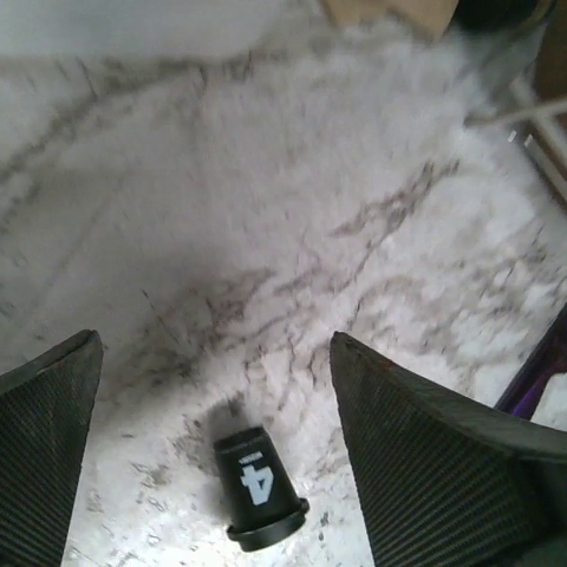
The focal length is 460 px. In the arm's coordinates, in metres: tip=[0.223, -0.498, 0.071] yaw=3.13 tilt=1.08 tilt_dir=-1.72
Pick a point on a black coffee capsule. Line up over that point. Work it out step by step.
Black coffee capsule: at (268, 510)
Spot straight below the gripper: (167, 350)
Error right in the picture ≈ 0.037 m
Error up in the picture ≈ -0.064 m
Picture right, in the arm's axes = (cos(yaw), sin(yaw)) = (cos(3.13), sin(3.13)) = (-1.000, 0.012)
Picture up, in the arm's axes = (-sin(yaw), cos(yaw)) = (-0.012, -1.000)
Move = error right × picture right + error up × picture up = 0.037 × (-1.000, 0.012) + (-0.064) × (-0.012, -1.000) = (-0.036, 0.064) m
New position = tip + move = (0.223, -0.498) + (-0.036, 0.064) = (0.187, -0.434) m
Length of the move = √((-0.036)² + 0.064²) = 0.073 m
Lined up before moving (within 0.02 m)? 0.073 ≥ 0.02, so no
